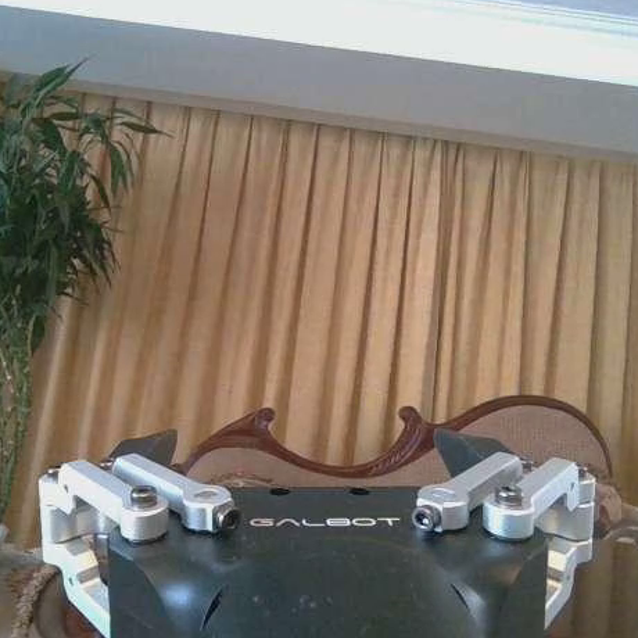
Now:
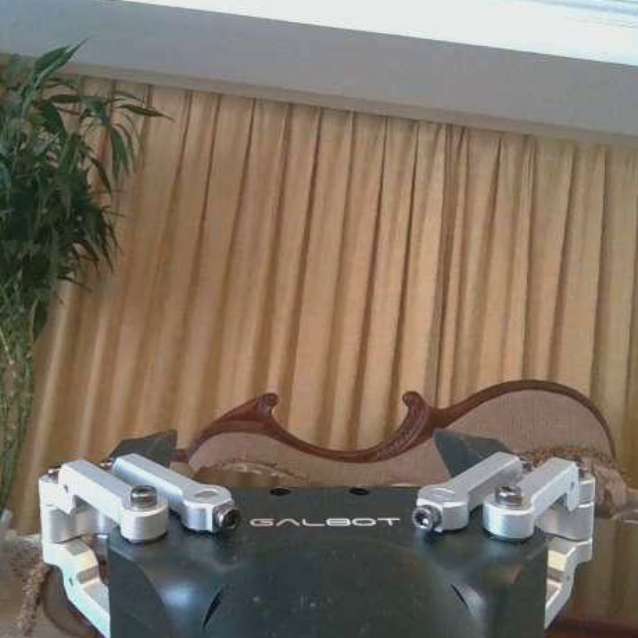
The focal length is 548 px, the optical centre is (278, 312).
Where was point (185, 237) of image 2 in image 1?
[183, 252]
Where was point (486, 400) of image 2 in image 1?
[482, 415]
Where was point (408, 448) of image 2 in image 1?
[404, 463]
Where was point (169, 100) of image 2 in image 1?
[168, 117]
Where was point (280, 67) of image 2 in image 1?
[278, 85]
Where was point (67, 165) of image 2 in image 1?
[66, 182]
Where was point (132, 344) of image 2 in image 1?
[130, 358]
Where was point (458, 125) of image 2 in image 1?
[454, 141]
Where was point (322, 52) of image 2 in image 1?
[318, 70]
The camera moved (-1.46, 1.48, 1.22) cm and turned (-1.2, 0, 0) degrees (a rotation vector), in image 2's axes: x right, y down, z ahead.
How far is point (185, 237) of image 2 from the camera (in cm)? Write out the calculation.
In image 1: (183, 252)
Lens distortion: small
Without the rotation = (183, 252) rotated by (1.2, 0, 0) degrees = (183, 240)
Parallax in y = 240 − 237 = 3 px, too small to triangulate
Depth by eye ≈ 266.8 cm
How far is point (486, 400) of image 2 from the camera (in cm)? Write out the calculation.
In image 1: (482, 415)
Lens distortion: small
Without the rotation = (482, 415) rotated by (1.2, 0, 0) degrees = (481, 403)
Parallax in x = 481 − 486 = -5 px, too small to triangulate
Depth by eye ≈ 209.1 cm
